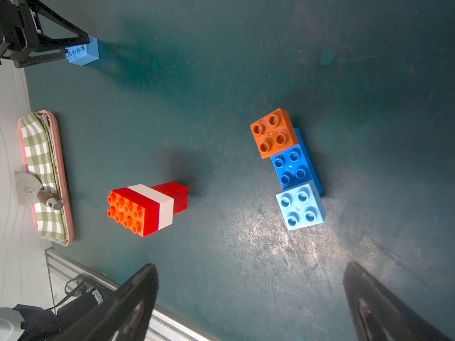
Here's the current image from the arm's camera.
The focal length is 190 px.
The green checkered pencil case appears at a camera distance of 450 mm.
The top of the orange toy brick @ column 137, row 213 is 81 mm above the table.
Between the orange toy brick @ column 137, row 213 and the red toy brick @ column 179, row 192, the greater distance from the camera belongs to the red toy brick.
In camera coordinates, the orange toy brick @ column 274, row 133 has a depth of 168 mm.
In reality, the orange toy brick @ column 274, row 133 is 34 mm wide.
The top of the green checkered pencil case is 28 mm above the table.
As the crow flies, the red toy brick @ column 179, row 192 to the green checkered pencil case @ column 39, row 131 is 452 mm.
